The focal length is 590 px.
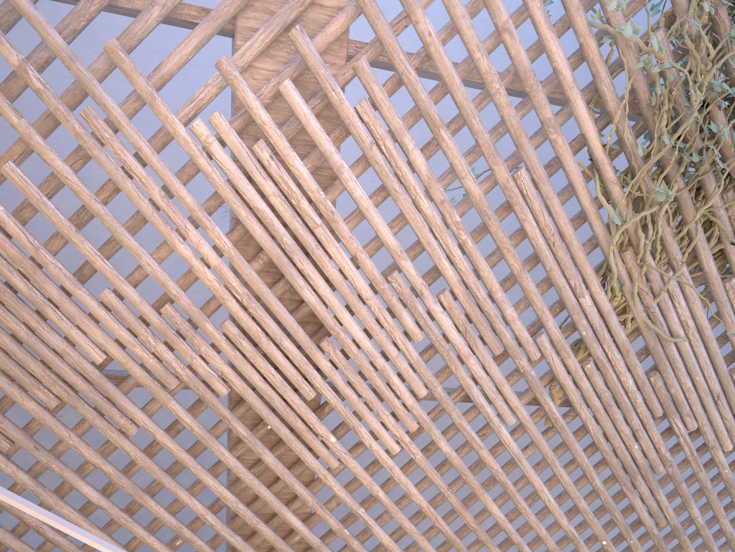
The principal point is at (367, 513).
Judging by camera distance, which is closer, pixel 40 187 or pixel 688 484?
pixel 40 187

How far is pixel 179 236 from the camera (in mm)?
1327

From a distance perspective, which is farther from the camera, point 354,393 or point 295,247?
point 354,393

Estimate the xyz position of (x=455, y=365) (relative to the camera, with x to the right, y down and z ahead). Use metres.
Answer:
(0.24, -0.41, 1.62)

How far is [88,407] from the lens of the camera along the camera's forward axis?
1.43m

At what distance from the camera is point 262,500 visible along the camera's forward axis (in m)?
1.71

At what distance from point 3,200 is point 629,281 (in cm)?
255

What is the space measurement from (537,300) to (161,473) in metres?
1.10

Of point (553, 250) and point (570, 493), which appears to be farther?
point (570, 493)

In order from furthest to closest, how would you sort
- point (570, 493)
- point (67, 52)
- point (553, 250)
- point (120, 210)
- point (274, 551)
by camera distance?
point (120, 210)
point (570, 493)
point (274, 551)
point (553, 250)
point (67, 52)

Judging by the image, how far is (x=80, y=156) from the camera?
1.26m

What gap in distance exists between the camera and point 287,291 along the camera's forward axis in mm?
1515

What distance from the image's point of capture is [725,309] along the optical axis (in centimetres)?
177

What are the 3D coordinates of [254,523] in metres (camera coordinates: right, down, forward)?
(-0.32, 0.03, 1.67)

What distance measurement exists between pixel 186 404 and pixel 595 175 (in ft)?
7.05

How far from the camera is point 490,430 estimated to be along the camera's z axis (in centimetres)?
180

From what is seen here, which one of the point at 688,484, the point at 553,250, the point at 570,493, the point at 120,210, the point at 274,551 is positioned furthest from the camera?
the point at 120,210

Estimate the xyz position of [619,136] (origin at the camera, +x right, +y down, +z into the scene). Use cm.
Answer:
(63, -95, 149)

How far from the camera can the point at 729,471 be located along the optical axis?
2.05 meters

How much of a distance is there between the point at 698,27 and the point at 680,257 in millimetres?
515

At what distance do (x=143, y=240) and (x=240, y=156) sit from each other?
164cm

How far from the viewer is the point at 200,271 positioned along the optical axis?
136cm

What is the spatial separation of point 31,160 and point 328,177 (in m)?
1.83
